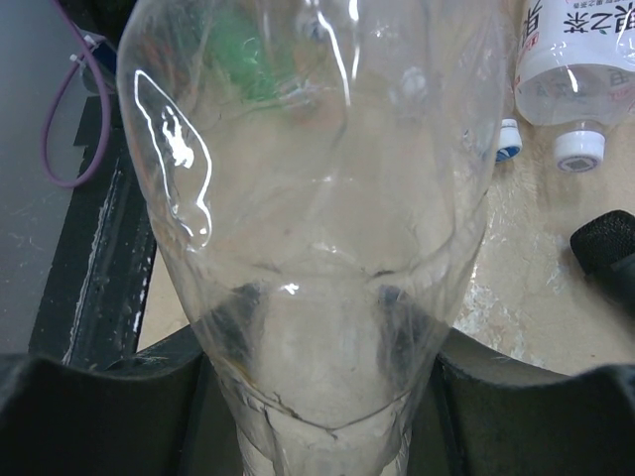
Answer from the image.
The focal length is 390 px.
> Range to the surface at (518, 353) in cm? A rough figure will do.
27 centimetres
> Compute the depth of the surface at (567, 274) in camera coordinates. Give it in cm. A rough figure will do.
28 centimetres
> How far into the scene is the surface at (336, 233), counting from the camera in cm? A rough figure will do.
24 centimetres
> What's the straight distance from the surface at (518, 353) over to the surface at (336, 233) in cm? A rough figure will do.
16 centimetres
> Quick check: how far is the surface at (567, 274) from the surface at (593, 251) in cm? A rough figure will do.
4 centimetres
